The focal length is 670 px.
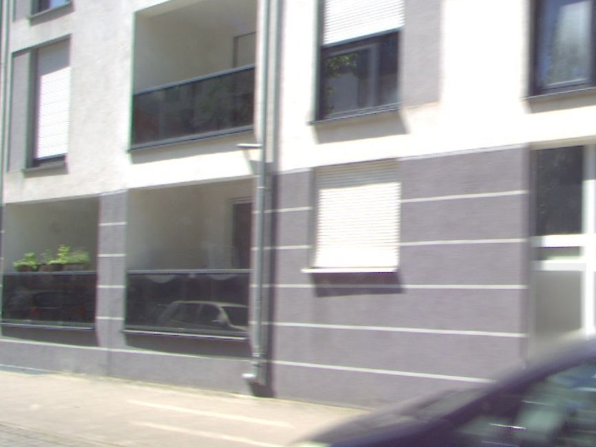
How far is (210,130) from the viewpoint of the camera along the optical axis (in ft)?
35.0

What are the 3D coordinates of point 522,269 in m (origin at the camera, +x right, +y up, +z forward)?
(2.44, -0.47, 7.04)

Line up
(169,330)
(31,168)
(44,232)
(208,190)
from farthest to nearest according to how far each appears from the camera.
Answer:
(44,232), (31,168), (208,190), (169,330)

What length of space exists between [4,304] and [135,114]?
4.93 metres

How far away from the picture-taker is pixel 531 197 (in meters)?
7.14

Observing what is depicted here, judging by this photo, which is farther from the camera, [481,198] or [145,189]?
[145,189]

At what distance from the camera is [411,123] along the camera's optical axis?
27.0ft

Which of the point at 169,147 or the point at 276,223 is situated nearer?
the point at 276,223

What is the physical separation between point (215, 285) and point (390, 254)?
3.22 meters

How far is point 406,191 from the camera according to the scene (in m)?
8.18

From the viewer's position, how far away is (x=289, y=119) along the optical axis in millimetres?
9602

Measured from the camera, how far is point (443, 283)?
768 cm

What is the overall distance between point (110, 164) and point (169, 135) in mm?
1065

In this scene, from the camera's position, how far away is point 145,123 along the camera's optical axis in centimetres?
1221

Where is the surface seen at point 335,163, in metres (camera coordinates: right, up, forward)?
(0.52, 0.75, 9.00)

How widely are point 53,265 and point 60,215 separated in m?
2.31

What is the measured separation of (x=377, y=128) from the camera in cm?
858

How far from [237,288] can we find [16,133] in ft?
22.3

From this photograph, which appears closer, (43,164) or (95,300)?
(95,300)

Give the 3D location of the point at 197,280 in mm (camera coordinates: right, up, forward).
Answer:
(-1487, -859, 10732)

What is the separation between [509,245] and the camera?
23.5 feet

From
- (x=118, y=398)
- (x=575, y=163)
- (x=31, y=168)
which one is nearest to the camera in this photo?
(x=575, y=163)

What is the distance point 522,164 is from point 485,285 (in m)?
1.36
